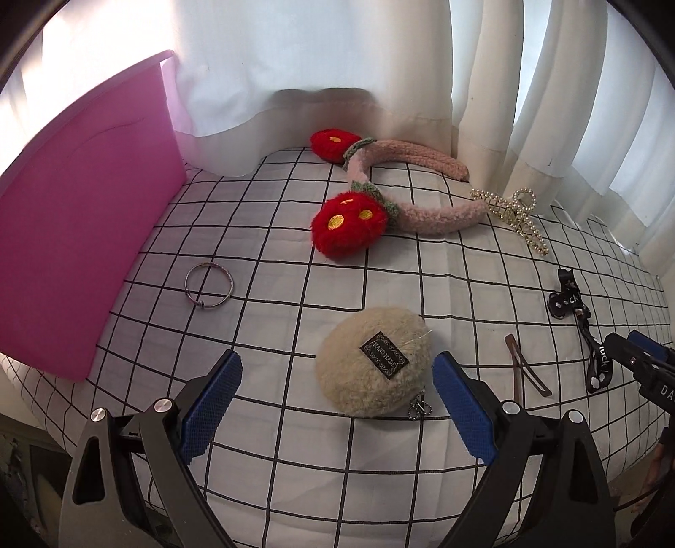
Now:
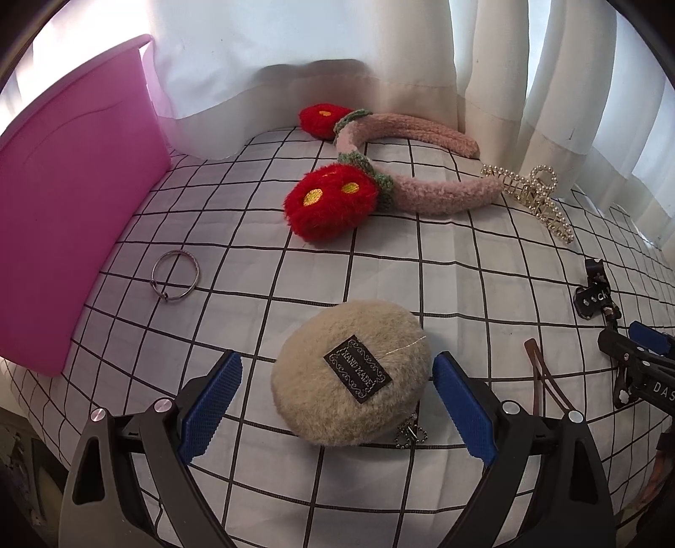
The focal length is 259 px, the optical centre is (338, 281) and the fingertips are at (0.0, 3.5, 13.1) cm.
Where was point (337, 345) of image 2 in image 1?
[369, 339]
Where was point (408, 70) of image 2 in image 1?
[411, 104]
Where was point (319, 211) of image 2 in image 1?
[342, 234]
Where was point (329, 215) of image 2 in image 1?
[350, 238]
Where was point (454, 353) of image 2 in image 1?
[450, 349]
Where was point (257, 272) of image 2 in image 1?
[287, 283]
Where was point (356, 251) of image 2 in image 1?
[369, 266]
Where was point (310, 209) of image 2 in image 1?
[334, 232]
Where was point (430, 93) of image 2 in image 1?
[429, 125]
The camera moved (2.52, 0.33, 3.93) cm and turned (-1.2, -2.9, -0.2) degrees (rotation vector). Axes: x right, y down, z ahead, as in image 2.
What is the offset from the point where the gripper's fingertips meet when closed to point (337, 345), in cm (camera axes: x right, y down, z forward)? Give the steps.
Match in image 1: (369, 339)
Lens distortion: small
Without the rotation = (369, 339) rotated by (1.2, 2.9, 0.2) degrees = (382, 334)
Disparity in x = 382 - 337 = 45 px
Pixels from centre = 382 - 338 = 44 px
Depth = (focal length * move right - pixels from centre * move ahead) / disparity = (259 * 2.52 - 44 * 3.93) / 45 = (652.68 - 172.92) / 45 = 479.76 / 45 = 10.7 cm
Right of the camera = (x - centre x) * depth / focal length = (337 - 338) * 10.7 / 259 = 0.0 cm
Down from the camera = (y - centre y) * depth / focal length = (345 - 281) * 10.7 / 259 = 2.6 cm
Offset = (right, down, depth) - fingertips = (0.0, 2.6, 10.7) - (0.0, 3.5, 13.1) = (0.0, -0.9, -2.4) cm
Is that point where the fingertips would close? maybe
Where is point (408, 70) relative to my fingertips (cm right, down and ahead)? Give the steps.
Match in image 1: (411, 104)
Lens distortion: too large to triangulate
Estimated depth ~ 18.2 cm
Right of the camera ~ 6.8 cm
Down from the camera ~ -20.5 cm
Offset = (right, down, depth) - fingertips = (6.8, -20.5, 18.2) - (0.0, 3.5, 13.1) = (6.8, -24.0, 5.1) cm
Is that point where the fingertips would close? no
